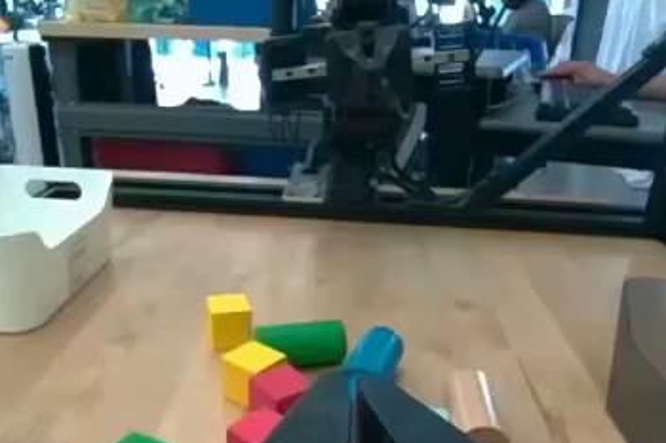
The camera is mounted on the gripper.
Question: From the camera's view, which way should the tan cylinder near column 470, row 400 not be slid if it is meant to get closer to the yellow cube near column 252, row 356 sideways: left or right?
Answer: right

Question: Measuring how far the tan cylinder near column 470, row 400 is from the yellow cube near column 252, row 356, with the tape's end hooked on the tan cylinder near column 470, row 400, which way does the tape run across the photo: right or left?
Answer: left

